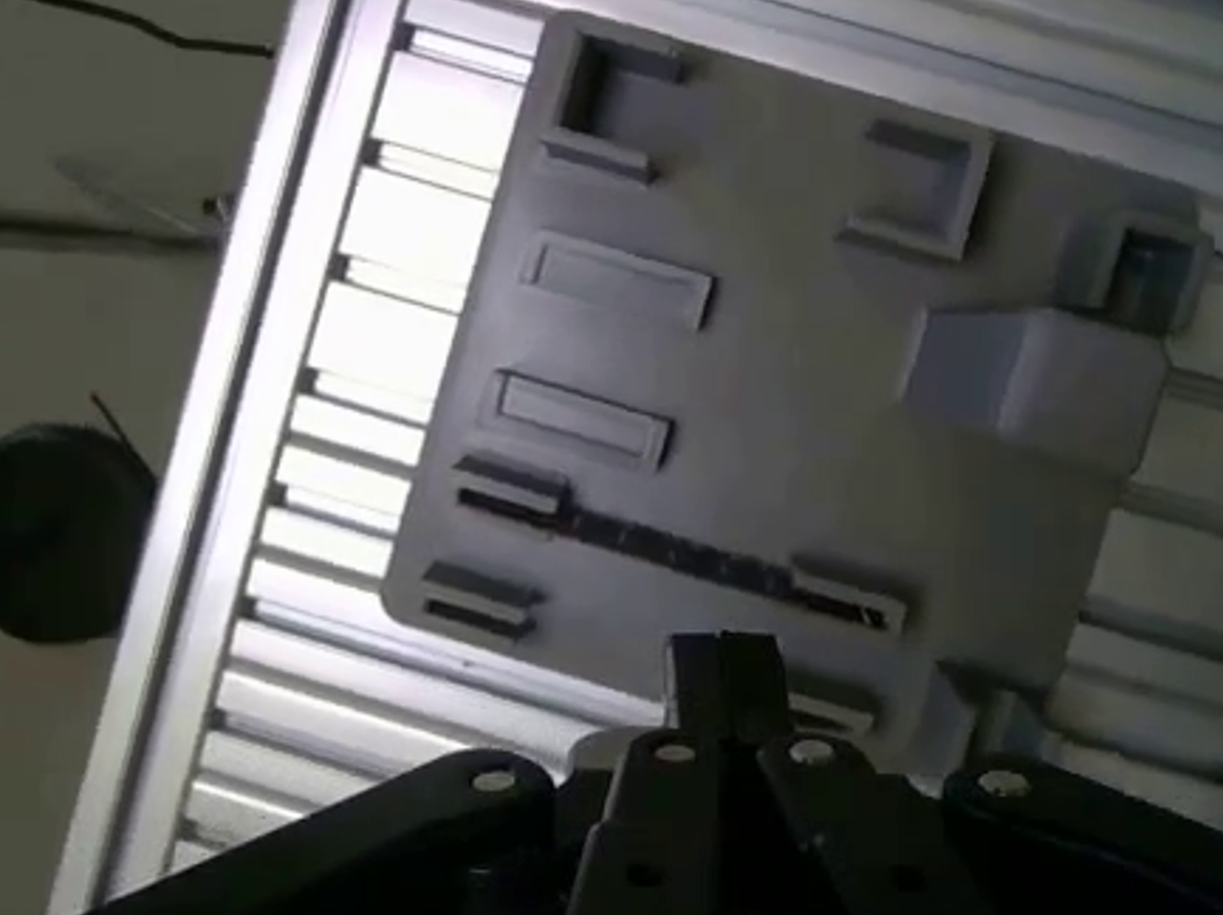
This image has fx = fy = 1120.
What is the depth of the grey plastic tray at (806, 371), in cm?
35.9
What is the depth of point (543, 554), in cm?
36.0
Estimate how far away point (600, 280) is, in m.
0.35
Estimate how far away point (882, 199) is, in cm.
35.4
